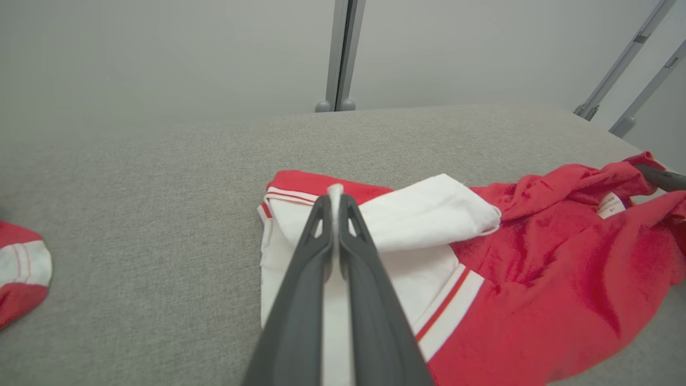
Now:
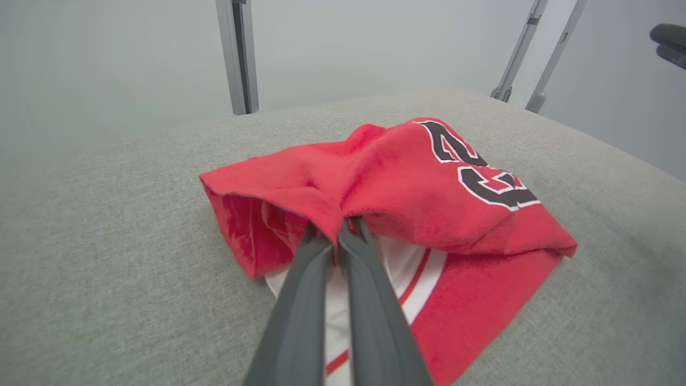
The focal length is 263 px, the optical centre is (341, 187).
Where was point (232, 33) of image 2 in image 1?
[344, 26]
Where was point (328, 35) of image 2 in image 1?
[429, 34]
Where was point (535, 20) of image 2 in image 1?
[642, 38]
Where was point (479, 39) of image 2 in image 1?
[577, 52]
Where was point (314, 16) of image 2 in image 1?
[420, 16]
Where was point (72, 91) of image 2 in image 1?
[203, 66]
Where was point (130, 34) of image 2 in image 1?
[259, 20]
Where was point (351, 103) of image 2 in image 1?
[459, 114]
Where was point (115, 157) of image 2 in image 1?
[278, 143]
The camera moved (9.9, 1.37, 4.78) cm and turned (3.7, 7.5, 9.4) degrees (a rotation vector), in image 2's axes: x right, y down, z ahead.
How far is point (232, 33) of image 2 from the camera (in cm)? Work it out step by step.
In image 1: (344, 26)
Lens distortion: small
With the camera's turn undone = (344, 26) rotated by (-3.7, -7.5, -9.4) degrees = (286, 51)
Shift in x = 286 - 232 = 54 px
Pixels from centre = 286 - 341 = -55 px
Depth = (focal length · move right - pixels from centre · move ahead) / shift = (263 · 9.9 - (-55) · 4.78) / 54 = (2603.7 - (-262.9)) / 54 = 2866.6 / 54 = 53.1 cm
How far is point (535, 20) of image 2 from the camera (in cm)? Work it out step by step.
In image 1: (642, 38)
Lens distortion: too large to triangulate
Estimated depth ≈ 90.3 cm
